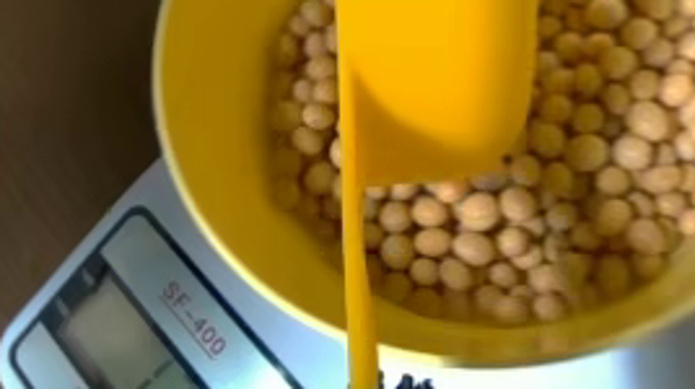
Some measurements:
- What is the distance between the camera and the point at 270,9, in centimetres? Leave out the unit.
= 17.4
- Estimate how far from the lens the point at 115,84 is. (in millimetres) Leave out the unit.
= 256
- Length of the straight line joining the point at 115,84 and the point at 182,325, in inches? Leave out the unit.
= 3.5
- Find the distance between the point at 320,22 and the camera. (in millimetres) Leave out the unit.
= 175
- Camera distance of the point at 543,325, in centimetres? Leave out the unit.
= 15.3
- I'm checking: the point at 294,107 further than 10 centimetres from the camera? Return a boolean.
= true
